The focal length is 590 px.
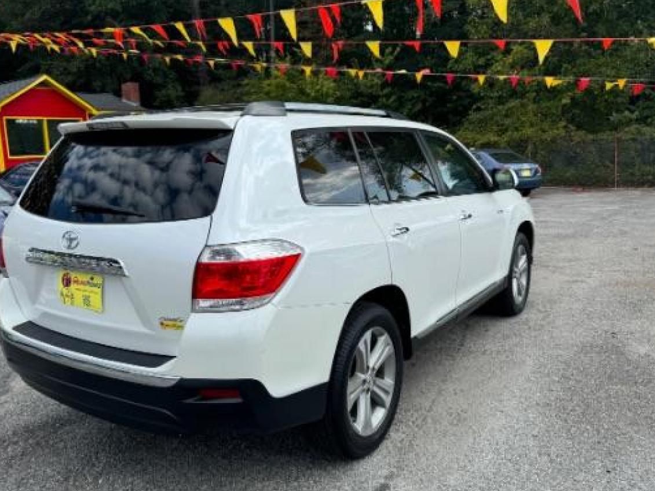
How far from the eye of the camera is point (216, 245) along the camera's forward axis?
235 centimetres

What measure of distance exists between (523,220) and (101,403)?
13.1 feet

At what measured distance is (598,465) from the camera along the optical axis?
9.72 feet

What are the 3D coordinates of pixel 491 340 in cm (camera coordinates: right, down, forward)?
(130, 75, 478)

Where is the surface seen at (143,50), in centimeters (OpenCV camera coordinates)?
(-1180, -1252, 3711)

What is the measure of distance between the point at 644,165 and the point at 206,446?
63.3 feet

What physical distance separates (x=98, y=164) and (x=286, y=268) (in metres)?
1.11

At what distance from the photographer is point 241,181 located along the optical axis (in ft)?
8.11

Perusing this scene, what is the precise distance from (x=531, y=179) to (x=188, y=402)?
1565cm

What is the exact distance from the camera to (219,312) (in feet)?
7.75

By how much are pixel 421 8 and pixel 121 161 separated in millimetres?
8328

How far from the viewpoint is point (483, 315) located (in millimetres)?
5420

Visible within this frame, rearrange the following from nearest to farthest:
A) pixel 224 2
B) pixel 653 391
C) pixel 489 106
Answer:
pixel 653 391 → pixel 489 106 → pixel 224 2

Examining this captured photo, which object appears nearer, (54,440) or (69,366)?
(69,366)

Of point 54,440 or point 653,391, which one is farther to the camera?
point 653,391

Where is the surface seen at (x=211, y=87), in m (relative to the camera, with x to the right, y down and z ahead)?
(-7.43, -10.12, 37.42)

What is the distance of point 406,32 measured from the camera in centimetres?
3556

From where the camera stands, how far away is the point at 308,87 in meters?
29.5

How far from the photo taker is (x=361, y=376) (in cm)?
299

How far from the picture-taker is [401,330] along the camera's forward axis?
3.40 m

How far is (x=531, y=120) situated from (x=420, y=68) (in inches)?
454

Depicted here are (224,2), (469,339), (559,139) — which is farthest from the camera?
(224,2)

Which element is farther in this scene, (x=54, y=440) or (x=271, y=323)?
(x=54, y=440)
